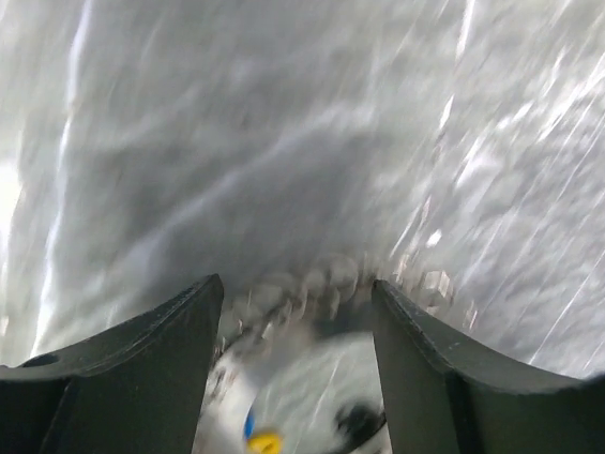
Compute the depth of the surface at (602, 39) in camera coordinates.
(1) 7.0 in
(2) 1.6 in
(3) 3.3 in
(1) 7.0 in
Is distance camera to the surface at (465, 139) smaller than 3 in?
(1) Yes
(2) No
(2) No
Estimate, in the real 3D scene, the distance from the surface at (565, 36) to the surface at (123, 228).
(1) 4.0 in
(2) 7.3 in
(2) 7.3 in
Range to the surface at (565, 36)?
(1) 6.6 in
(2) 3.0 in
(1) 6.6 in
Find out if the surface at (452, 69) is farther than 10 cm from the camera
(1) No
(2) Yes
(2) Yes
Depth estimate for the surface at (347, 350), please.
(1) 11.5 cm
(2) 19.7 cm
(2) 19.7 cm
